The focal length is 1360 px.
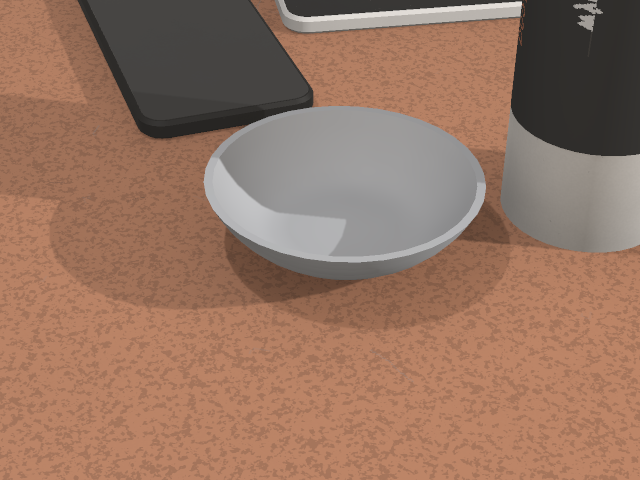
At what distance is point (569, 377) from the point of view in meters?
0.424

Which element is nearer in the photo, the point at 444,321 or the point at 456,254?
the point at 444,321

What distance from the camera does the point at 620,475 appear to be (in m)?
0.391

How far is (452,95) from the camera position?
564 mm

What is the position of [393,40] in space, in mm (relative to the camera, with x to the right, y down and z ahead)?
(32, -88, 603)

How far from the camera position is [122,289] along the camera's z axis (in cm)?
45.7

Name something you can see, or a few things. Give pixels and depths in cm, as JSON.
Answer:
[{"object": "bowl", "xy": [344, 190], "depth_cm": 49.9}]

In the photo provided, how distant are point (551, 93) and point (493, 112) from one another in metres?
0.105

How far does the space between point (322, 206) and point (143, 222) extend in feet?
0.211

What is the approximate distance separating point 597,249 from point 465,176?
0.173 ft

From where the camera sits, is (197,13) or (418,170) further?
(197,13)

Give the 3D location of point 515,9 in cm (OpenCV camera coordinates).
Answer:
(8.9, -10.4, 61.7)

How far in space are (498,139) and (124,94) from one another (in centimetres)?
15.1

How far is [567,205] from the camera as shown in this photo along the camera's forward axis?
1.537 feet

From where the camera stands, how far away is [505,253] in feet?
1.562

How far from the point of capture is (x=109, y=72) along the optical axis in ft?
1.888

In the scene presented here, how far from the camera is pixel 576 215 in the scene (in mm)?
469

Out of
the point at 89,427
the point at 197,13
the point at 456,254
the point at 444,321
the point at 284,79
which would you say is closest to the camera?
the point at 89,427
